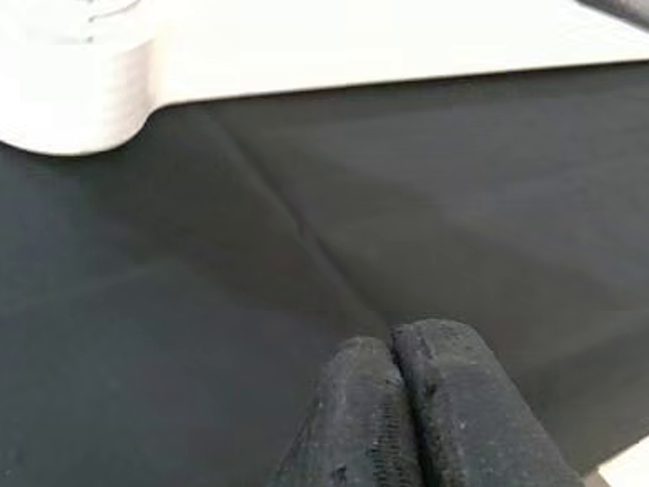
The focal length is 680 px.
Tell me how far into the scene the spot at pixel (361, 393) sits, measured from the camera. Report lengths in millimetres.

Roughly 67 mm from the viewpoint.

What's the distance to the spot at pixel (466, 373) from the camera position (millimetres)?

I'd say 72 mm.

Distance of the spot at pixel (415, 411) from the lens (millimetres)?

69 mm.

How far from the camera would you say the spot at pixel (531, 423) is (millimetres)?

The spot at pixel (531, 423) sits about 67 mm away.

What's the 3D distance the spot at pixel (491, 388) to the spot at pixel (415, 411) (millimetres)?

Roughly 9 mm in a straight line.

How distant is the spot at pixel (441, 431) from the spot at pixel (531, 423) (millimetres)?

About 10 mm apart.

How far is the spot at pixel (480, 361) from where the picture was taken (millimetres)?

Roughly 76 mm.

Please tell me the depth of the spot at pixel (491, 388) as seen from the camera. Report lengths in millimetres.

70 mm.

